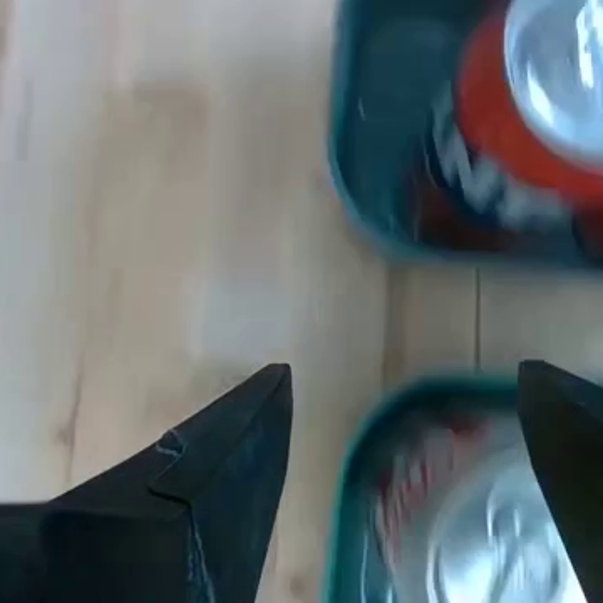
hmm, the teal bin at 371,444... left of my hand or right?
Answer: left
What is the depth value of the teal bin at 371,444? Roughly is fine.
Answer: approx. 18 centimetres
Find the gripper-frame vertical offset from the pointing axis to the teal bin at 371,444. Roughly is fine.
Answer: 5 centimetres down
